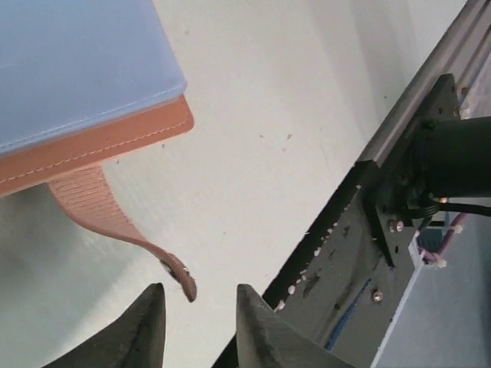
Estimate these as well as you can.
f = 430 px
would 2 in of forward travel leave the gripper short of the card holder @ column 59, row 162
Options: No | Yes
No
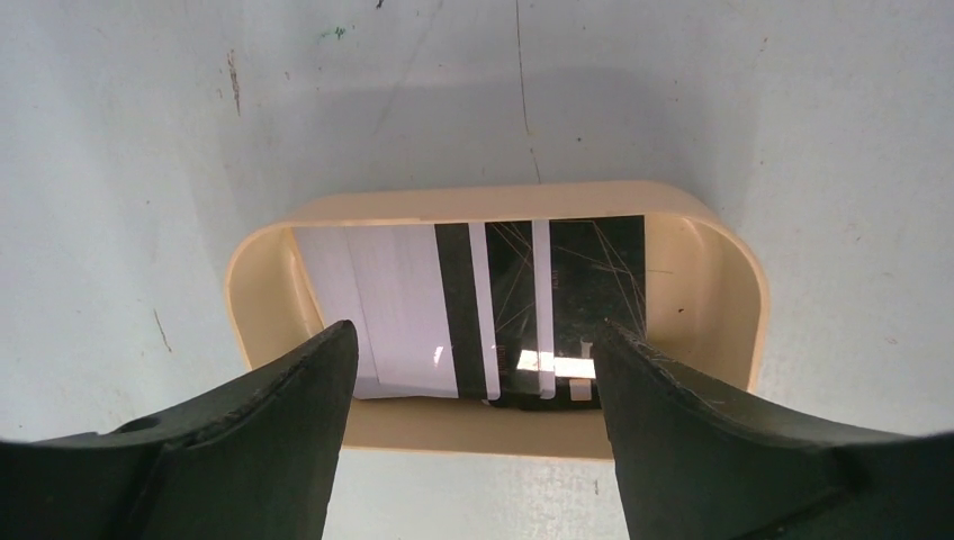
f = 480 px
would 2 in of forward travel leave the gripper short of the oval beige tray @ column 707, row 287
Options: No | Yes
No
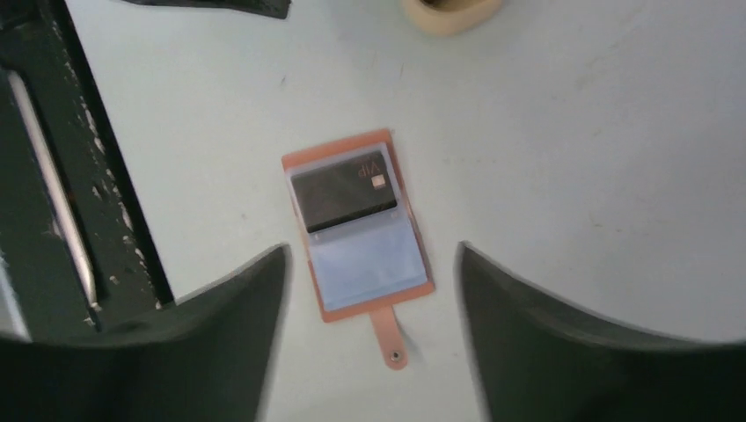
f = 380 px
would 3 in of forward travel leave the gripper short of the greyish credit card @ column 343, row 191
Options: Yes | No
Yes
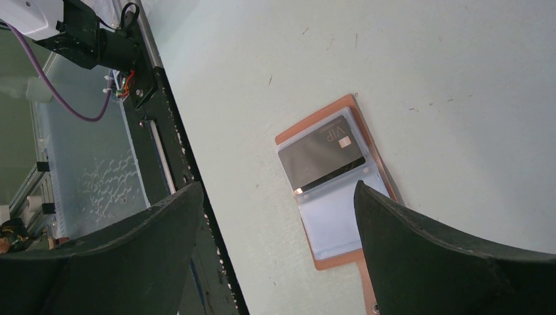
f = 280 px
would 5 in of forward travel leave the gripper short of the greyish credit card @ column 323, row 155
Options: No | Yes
No
